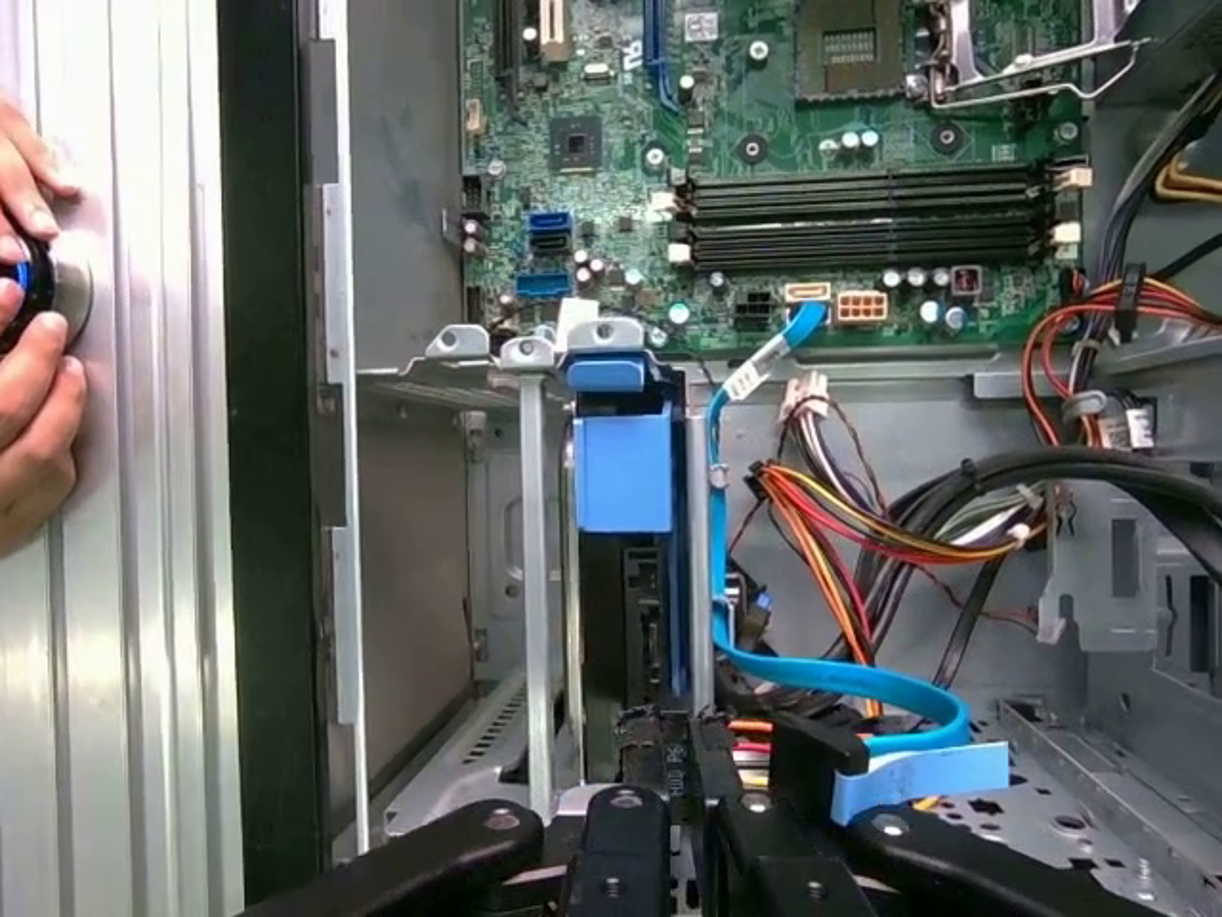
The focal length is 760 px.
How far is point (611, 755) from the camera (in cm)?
17.6
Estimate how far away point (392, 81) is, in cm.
25.5
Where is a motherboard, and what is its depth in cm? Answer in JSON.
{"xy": [701, 167], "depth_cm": 30.6}
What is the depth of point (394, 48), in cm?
25.6
